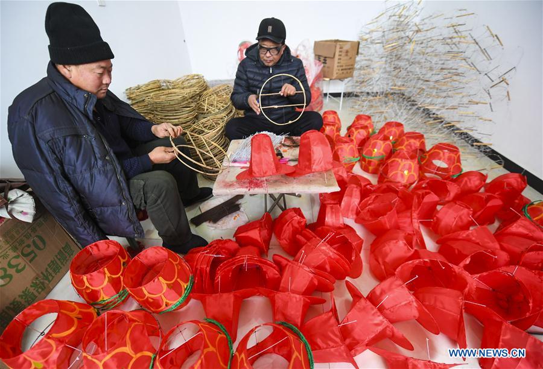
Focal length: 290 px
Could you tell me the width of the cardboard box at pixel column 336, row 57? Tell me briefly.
About 0.41 m, judging by the image.
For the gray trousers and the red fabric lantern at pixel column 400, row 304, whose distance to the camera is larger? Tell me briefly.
I'd go with the gray trousers.
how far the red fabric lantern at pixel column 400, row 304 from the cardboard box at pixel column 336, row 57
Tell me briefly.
It's about 2.37 m.
